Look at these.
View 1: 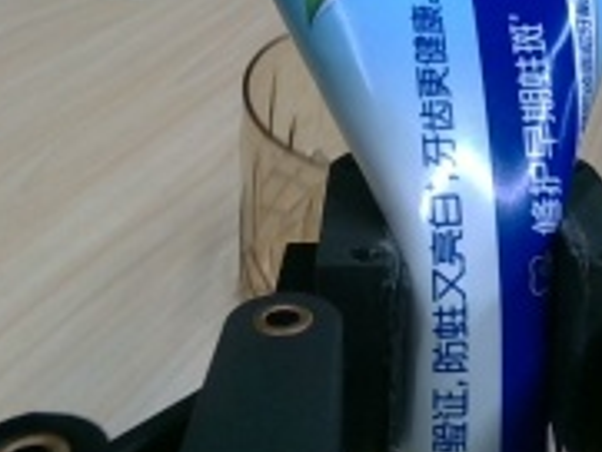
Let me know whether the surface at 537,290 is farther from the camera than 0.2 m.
No.
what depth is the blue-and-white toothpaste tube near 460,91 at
0.081 m.
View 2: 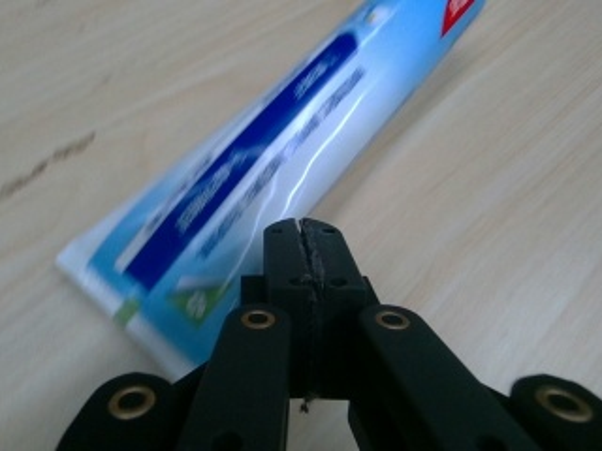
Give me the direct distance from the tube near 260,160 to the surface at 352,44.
Roughly 0.058 m.
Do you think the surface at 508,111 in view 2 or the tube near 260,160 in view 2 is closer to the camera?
Looks like the tube near 260,160 in view 2.
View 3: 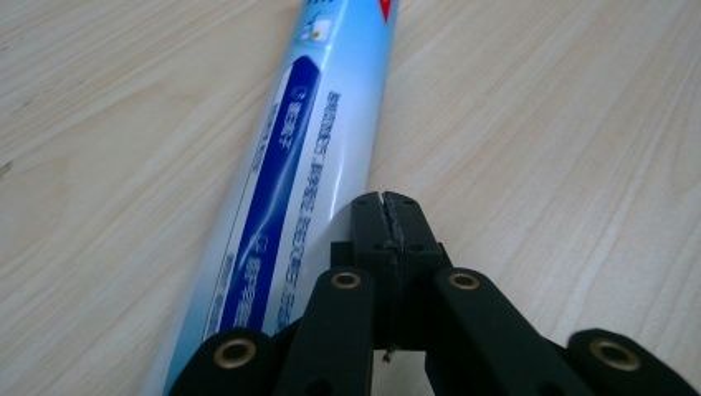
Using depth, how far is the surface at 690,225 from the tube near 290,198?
Estimated: 0.151 m.
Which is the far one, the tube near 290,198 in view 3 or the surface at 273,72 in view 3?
The surface at 273,72 in view 3 sits farther back.
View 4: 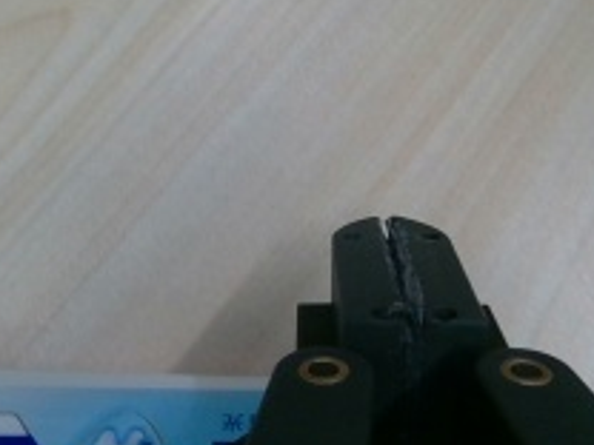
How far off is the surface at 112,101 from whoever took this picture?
Maybe 0.144 m.
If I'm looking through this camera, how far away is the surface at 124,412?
That's 0.096 m.
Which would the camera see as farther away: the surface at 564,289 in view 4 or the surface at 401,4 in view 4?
The surface at 401,4 in view 4 is the farther one.
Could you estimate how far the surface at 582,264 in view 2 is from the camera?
It's about 0.154 m away.
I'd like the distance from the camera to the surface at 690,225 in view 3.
0.136 m or so.
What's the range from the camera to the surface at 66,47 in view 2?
I'd estimate 0.166 m.
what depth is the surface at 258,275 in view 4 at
The depth is 0.132 m.
